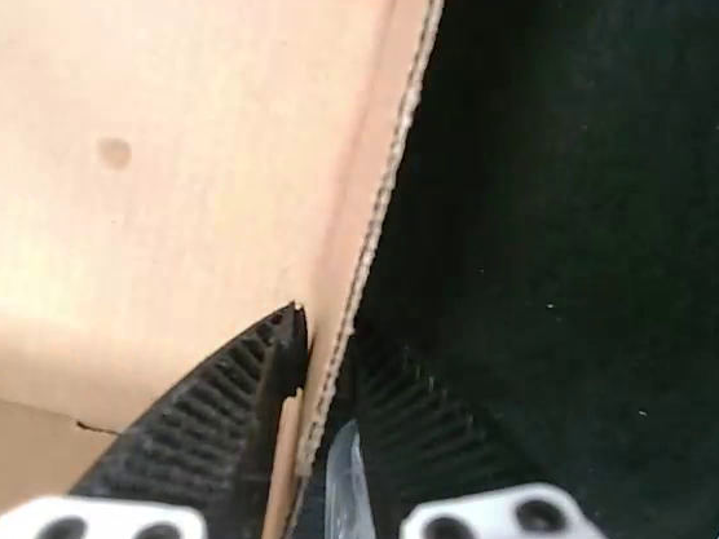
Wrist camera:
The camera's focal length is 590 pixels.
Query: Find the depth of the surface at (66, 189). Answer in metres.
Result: That's 0.136 metres.
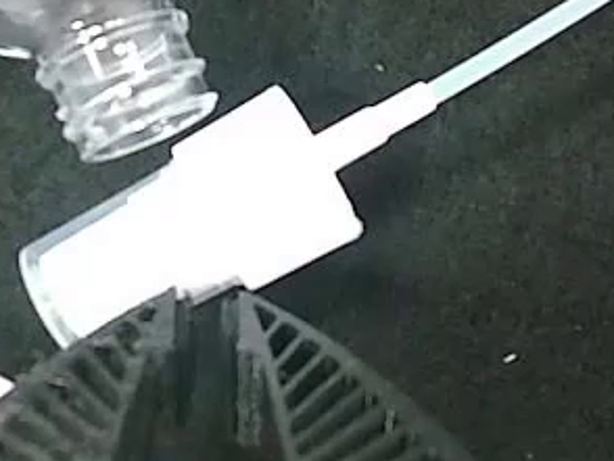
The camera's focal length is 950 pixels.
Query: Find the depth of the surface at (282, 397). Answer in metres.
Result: That's 0.116 metres.
